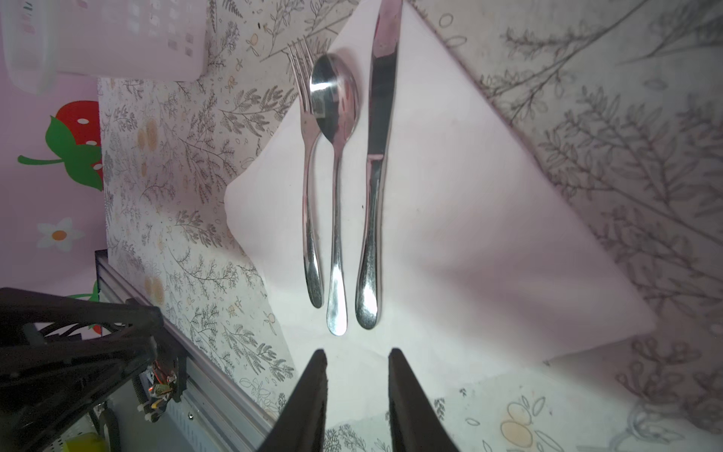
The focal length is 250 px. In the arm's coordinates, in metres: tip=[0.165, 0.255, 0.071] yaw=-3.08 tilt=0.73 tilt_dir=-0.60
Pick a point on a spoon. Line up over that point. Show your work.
Spoon: at (336, 196)
Where the gripper would land: (414, 312)
Gap right in the image ≈ -0.052 m
Gap up in the image ≈ 0.062 m
Image right, in the arm's axes = (cos(yaw), sin(yaw)) = (cos(-3.08), sin(-3.08)) = (-0.998, -0.062)
Image up, in the arm's axes = (-sin(yaw), cos(yaw)) = (0.062, -0.998)
Move = gap right × image right + gap up × image up = -0.052 × (-0.998, -0.062) + 0.062 × (0.062, -0.998) = (0.056, -0.059) m
New position = tip + move = (0.165, 0.255) + (0.056, -0.059) = (0.221, 0.196) m
Distance to move = √(0.056² + (-0.059)²) = 0.081 m
Lined up before moving (within 0.02 m)? 0.081 ≥ 0.02, so no
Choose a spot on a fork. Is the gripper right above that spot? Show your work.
Fork: at (309, 176)
Where the gripper would land: (414, 312)
Gap right in the image ≈ -0.076 m
Gap up in the image ≈ 0.075 m
Image right, in the arm's axes = (cos(yaw), sin(yaw)) = (cos(-3.08), sin(-3.08)) = (-0.998, -0.062)
Image up, in the arm's axes = (-sin(yaw), cos(yaw)) = (0.062, -0.998)
Move = gap right × image right + gap up × image up = -0.076 × (-0.998, -0.062) + 0.075 × (0.062, -0.998) = (0.080, -0.070) m
New position = tip + move = (0.165, 0.255) + (0.080, -0.070) = (0.245, 0.185) m
Distance to move = √(0.080² + (-0.070)²) = 0.106 m
Lined up (within 0.02 m)? 0.106 ≥ 0.02, so no
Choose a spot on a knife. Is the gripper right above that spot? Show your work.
Knife: at (375, 176)
Where the gripper would land: (414, 312)
Gap right in the image ≈ -0.023 m
Gap up in the image ≈ 0.072 m
Image right, in the arm's axes = (cos(yaw), sin(yaw)) = (cos(-3.08), sin(-3.08)) = (-0.998, -0.062)
Image up, in the arm's axes = (-sin(yaw), cos(yaw)) = (0.062, -0.998)
Move = gap right × image right + gap up × image up = -0.023 × (-0.998, -0.062) + 0.072 × (0.062, -0.998) = (0.027, -0.070) m
New position = tip + move = (0.165, 0.255) + (0.027, -0.070) = (0.192, 0.185) m
Distance to move = √(0.027² + (-0.070)²) = 0.075 m
Lined up (within 0.02 m)? 0.075 ≥ 0.02, so no
